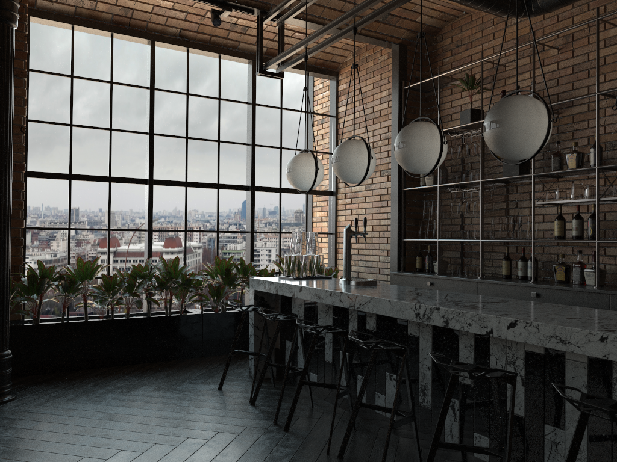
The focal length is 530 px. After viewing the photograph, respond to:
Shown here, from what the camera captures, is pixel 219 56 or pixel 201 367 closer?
pixel 201 367

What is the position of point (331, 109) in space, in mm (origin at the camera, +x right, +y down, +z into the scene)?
(312, -1631, 7177)

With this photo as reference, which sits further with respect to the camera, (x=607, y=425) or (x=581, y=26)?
(x=581, y=26)

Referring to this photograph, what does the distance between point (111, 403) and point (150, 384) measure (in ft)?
1.78

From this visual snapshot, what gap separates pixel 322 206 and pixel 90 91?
3102 millimetres

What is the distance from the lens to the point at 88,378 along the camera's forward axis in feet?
15.5

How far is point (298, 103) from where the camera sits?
22.7 feet

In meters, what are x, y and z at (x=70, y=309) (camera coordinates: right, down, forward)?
(-2.45, 0.81, 5.49)

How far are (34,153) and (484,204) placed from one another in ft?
14.6

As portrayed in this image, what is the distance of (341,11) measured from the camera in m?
5.49

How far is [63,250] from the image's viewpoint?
5469 millimetres

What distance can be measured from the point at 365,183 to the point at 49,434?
4389 millimetres

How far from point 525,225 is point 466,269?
0.82 metres

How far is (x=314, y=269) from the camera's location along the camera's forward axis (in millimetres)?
4803

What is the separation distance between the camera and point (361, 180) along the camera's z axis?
401 centimetres

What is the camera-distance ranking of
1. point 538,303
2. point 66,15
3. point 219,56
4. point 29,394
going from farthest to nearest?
1. point 219,56
2. point 66,15
3. point 29,394
4. point 538,303

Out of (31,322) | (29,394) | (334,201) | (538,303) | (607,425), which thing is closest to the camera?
(607,425)

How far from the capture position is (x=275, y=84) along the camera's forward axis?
6.74m

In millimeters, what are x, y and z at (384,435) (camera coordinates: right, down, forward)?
(481, 1306, 3402)

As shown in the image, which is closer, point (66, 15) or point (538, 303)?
point (538, 303)

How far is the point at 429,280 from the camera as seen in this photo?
18.0 ft

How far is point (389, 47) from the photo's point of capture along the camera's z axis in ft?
20.3

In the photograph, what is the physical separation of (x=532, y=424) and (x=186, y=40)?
17.4 feet
